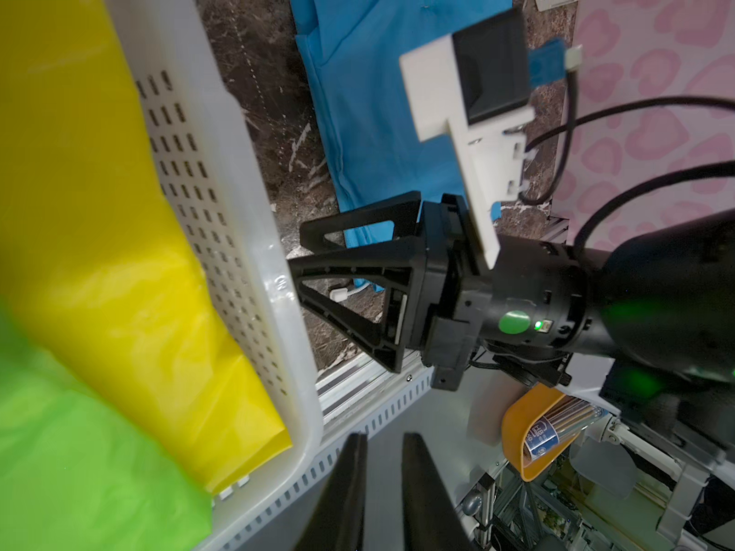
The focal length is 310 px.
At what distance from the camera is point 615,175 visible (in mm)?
513

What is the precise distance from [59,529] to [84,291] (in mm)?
85

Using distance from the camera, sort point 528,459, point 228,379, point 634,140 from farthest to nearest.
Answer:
point 528,459, point 634,140, point 228,379

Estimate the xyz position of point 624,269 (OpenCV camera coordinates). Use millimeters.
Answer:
(119, -3, 135)

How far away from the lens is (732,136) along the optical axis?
388 mm

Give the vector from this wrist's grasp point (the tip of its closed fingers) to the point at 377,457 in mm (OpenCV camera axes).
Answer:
(8, 183, 327)

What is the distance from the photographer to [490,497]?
0.722 metres

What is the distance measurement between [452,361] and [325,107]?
0.197m

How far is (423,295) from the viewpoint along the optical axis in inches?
5.52

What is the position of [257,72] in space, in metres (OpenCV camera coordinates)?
(-0.075, -0.131, 0.217)

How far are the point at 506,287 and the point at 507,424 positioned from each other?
63.0 cm

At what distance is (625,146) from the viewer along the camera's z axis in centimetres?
48.7

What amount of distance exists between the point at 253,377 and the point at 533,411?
66.2 centimetres

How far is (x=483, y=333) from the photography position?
159 mm

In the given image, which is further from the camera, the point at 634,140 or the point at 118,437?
the point at 634,140

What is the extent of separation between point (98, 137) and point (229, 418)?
12.0 cm

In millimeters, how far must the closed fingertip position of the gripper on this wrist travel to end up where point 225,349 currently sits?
94

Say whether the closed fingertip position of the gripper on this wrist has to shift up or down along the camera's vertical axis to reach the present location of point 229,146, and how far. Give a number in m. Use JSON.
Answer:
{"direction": "up", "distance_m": 0.094}

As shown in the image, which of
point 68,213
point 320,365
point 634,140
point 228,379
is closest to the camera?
point 68,213

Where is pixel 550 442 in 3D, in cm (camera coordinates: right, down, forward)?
(39.3, 33.6, 63.9)

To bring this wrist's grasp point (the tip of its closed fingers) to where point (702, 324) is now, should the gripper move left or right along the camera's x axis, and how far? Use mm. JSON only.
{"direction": "right", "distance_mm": 114}

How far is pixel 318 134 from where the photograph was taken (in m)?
0.253

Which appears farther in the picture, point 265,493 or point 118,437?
point 265,493

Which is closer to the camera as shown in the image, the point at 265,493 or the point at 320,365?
the point at 265,493

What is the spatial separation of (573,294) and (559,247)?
30 millimetres

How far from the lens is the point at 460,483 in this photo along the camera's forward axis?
0.628 metres

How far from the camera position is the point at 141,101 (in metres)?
0.119
